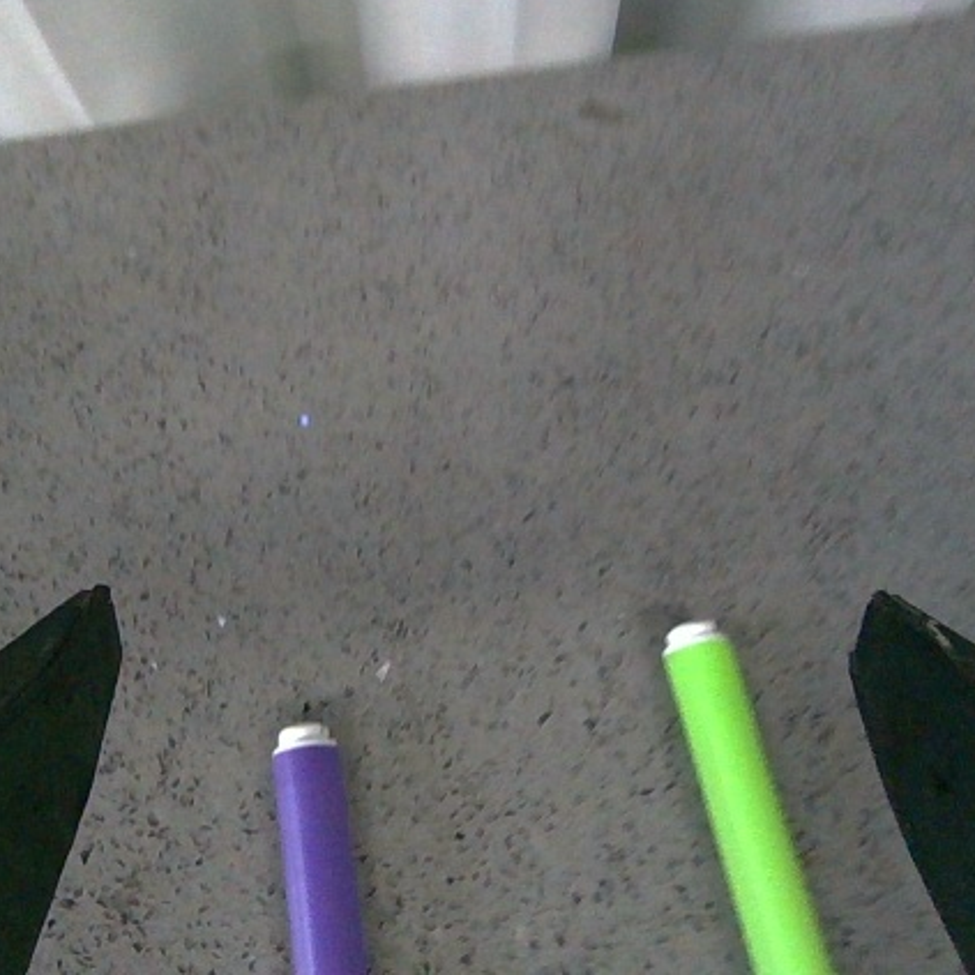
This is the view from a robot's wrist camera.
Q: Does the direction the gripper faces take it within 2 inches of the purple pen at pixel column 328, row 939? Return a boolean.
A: False
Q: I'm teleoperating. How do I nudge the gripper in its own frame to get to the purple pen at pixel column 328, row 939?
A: Left by 0.9 inches, then down by 4.7 inches, then forward by 1.5 inches
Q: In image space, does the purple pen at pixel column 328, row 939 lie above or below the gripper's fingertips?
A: Below
